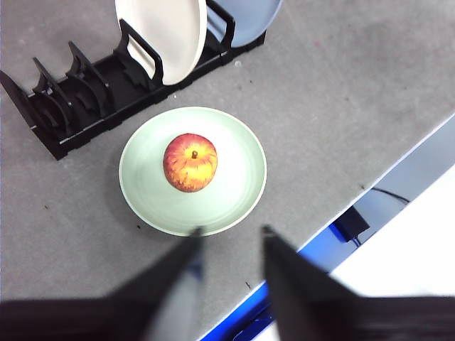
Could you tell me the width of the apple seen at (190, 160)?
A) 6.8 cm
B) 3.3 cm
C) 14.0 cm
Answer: A) 6.8 cm
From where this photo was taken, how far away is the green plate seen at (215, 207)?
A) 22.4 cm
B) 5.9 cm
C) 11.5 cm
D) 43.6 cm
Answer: D) 43.6 cm
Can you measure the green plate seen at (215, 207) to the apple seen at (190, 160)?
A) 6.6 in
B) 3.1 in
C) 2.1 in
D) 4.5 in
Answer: B) 3.1 in
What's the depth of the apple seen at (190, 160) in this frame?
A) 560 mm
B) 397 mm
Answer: B) 397 mm
